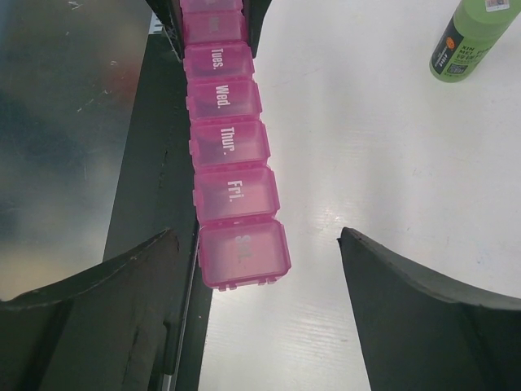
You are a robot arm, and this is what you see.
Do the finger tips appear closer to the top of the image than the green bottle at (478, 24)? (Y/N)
N
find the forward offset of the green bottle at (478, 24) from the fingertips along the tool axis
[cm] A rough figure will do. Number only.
22
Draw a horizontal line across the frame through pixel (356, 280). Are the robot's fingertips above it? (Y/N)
Y
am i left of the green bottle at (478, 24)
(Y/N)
Y
